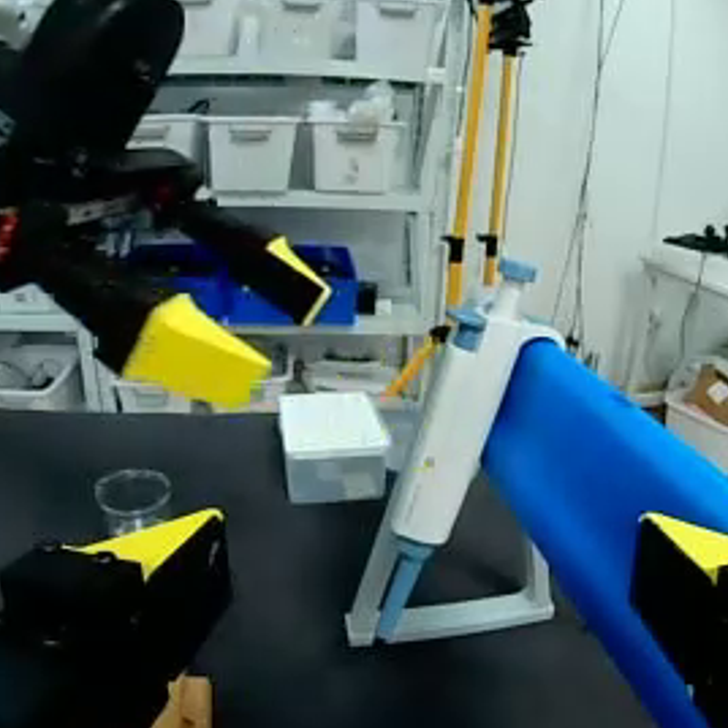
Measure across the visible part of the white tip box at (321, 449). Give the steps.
Physical size ~ 10.2 cm
Opposite edges: (283, 449), (387, 449)
Size in the image = 387 - 283 = 104 px
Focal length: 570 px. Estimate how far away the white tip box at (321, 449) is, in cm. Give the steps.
Depth = focal length * physical size / size in the image = 570 * 10.2 / 104 = 55.9 cm
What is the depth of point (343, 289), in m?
1.790
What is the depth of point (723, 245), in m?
2.075
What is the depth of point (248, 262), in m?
0.250
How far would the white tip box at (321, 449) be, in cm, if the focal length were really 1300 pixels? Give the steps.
Depth = focal length * physical size / size in the image = 1300 * 10.2 / 104 = 127.5 cm
